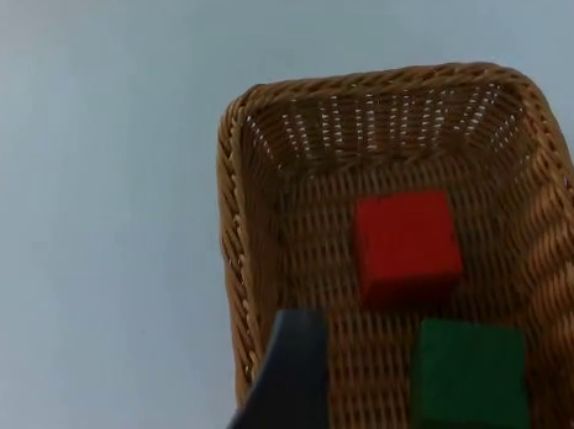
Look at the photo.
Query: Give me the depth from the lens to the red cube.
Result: Somewhere near 395 millimetres.
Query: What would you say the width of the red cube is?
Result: Something like 54 millimetres.
